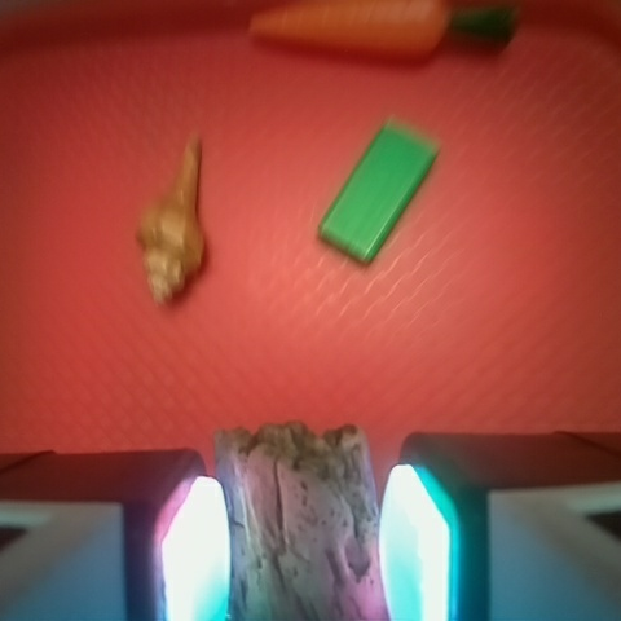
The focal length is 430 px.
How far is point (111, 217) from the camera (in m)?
0.227
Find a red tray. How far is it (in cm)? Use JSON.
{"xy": [524, 303], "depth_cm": 19.7}
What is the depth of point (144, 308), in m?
0.222
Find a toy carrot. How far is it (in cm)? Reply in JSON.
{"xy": [395, 29], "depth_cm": 19.8}
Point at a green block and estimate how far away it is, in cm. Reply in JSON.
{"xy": [390, 174], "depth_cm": 19.5}
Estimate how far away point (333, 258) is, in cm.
21.0
